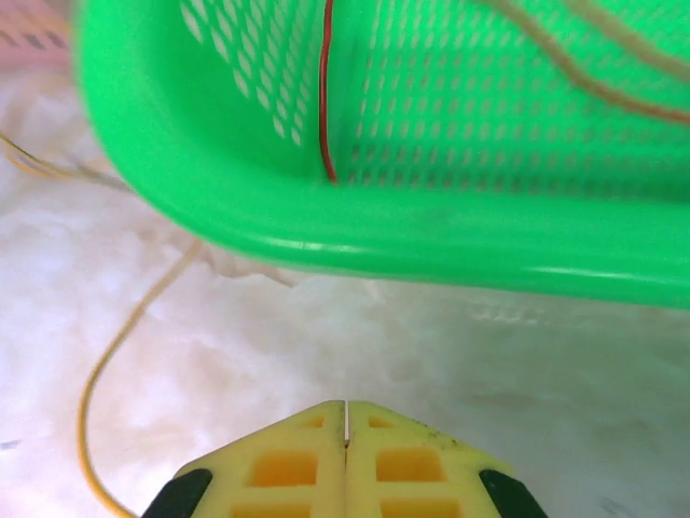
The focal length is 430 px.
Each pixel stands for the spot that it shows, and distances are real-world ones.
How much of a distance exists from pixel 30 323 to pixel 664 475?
251mm

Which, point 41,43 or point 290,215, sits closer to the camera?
point 290,215

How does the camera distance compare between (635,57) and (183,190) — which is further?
(635,57)

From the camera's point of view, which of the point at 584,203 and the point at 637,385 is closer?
the point at 584,203

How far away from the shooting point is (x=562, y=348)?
0.149 meters

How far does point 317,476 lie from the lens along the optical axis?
6.4 centimetres

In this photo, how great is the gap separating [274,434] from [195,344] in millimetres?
107

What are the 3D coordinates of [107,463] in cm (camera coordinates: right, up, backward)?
(-9.2, -7.7, -16.3)

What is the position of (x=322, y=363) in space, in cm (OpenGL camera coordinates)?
(-0.8, -3.8, -16.1)

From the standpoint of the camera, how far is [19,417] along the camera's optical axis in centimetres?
17.4

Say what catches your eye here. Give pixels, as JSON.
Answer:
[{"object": "yellow cable", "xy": [113, 346]}, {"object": "red cable", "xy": [323, 97]}]

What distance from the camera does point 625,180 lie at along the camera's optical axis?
0.522 feet

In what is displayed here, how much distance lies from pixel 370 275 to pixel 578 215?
0.113ft

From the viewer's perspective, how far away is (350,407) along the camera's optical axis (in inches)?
3.40

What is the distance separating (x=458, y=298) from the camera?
0.526 ft

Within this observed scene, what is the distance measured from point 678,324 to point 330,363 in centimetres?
12.3

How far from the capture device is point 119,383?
172mm

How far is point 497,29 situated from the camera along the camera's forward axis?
0.188 meters
